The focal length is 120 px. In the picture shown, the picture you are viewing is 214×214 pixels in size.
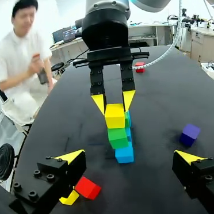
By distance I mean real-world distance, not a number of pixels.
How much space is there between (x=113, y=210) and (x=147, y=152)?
13.3cm

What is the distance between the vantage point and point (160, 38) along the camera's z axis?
231.6 centimetres

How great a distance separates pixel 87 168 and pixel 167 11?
323.3cm

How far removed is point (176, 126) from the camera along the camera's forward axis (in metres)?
0.24

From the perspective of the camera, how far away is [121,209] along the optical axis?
0.15 m

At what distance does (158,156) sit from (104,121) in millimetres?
160

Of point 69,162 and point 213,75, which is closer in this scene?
point 69,162

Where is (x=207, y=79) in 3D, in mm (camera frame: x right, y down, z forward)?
(365, -106, 326)

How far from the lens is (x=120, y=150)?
0.21m

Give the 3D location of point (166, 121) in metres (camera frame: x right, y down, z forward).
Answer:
(0.138, 0.035, 0.258)

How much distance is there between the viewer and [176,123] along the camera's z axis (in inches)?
9.67

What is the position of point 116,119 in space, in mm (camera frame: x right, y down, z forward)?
(15, 19, 190)

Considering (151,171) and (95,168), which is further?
(95,168)

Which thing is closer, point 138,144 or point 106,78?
point 138,144

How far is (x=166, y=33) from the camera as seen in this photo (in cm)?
217.8

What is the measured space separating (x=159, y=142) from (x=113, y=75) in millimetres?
339

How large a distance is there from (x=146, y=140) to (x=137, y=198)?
0.400ft

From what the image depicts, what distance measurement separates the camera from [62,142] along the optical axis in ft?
0.96

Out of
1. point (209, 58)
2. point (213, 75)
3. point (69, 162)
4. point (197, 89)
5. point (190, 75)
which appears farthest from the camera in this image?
point (209, 58)

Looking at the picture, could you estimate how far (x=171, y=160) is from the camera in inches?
7.51

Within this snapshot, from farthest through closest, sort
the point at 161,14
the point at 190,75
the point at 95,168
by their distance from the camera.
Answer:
the point at 161,14 > the point at 190,75 > the point at 95,168

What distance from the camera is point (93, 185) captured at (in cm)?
17.2

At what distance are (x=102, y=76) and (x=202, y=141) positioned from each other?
244 mm
